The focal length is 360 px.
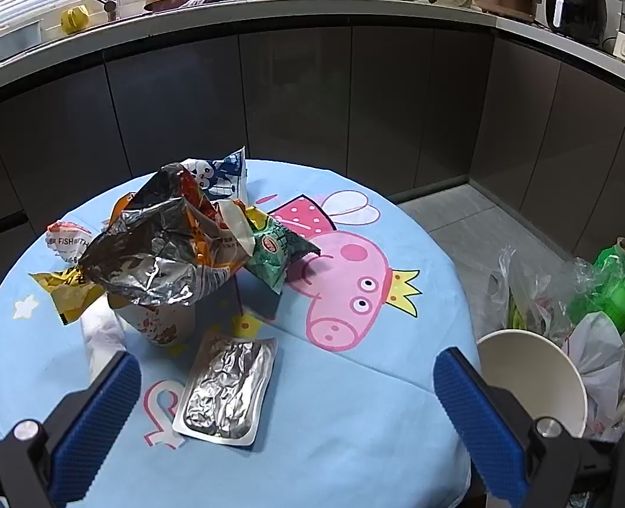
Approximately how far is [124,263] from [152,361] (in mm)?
105

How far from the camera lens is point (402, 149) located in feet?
4.170

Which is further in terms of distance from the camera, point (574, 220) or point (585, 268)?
point (574, 220)

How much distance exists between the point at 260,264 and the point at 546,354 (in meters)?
0.405

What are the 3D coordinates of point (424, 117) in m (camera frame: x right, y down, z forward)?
(0.415, -0.495, 1.220)

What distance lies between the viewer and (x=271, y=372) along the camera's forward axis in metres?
0.289

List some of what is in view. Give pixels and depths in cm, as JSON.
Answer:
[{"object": "cup", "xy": [162, 323], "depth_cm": 28.2}]

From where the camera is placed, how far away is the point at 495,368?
1.530 feet

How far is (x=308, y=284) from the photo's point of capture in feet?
1.189

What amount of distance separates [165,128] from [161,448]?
81.1 cm

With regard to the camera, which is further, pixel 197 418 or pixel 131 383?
pixel 197 418

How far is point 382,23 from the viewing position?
0.919 meters

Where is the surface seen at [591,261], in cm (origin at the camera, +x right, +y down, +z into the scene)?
(105.5, 3.3, 107.1)

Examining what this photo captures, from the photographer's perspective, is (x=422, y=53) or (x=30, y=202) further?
(x=422, y=53)

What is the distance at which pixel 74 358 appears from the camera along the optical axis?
28.4 cm

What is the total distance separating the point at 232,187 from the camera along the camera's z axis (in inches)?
18.10

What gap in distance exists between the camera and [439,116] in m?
1.250

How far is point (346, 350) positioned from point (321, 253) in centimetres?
12.5
